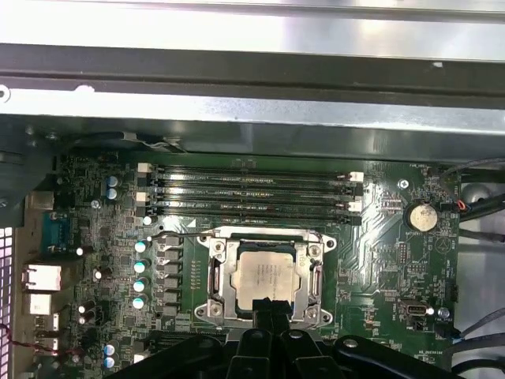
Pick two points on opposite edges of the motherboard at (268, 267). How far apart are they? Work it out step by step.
Actual span ~ 30.9 cm
Edge pixels: (30, 262), (455, 271)
Apparent span = sqrt((455 - 30)**2 + (271 - 262)**2) = 425 px
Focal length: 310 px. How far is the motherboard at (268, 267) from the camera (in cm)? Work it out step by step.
Distance from the camera = focal length * actual span / apparent span = 310 * 30.9 / 425 = 22.5 cm
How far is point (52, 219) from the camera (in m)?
0.23
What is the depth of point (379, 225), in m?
0.23
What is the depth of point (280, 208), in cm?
23.4
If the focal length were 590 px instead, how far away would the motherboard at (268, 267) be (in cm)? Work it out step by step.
Distance from the camera = focal length * actual span / apparent span = 590 * 30.9 / 425 = 42.9 cm
